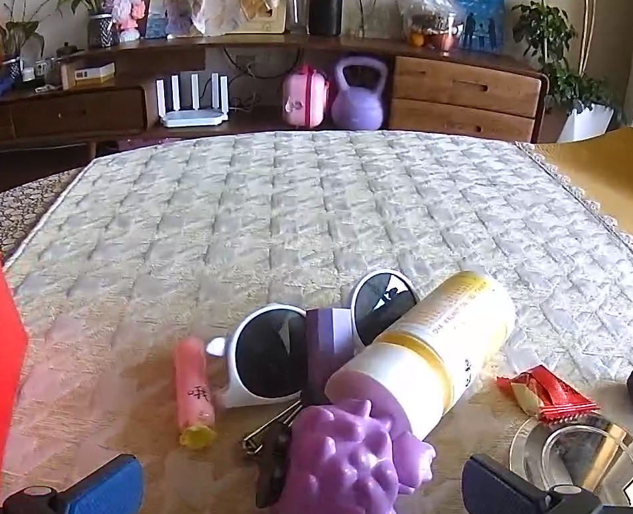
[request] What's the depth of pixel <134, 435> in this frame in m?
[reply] Around 0.20 metres.
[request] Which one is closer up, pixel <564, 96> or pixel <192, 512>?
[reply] It's pixel <192, 512>.
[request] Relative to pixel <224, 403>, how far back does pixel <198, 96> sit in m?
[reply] Roughly 1.60 metres farther from the camera.
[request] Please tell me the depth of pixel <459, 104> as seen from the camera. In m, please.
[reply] The depth is 1.57 metres.
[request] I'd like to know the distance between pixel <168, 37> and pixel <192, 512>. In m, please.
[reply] Just about 1.90 metres.
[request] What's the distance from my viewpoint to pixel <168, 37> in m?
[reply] Looks like 1.73 metres.
